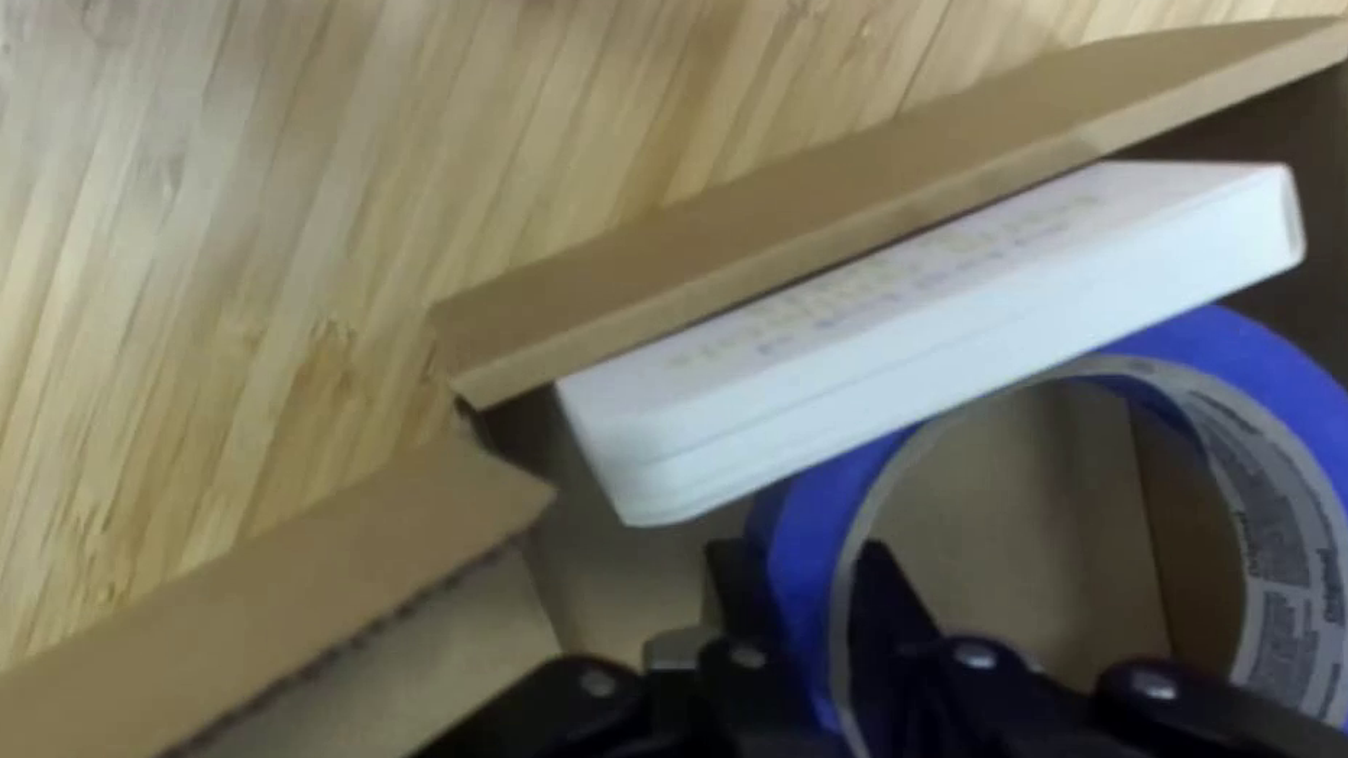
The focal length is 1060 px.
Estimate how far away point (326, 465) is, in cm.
22.3
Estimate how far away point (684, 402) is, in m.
0.13
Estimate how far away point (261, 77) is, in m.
0.20
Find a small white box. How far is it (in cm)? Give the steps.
Location: (933, 340)
Endpoints: (588, 464), (1294, 180)
Apparent size = sqrt((1294 - 588)**2 + (464 - 180)**2) = 761 px
Real size ~ 9.5 cm
Distance = focal length * real size / apparent size = 1060 * 9.5 / 761 = 13.2 cm
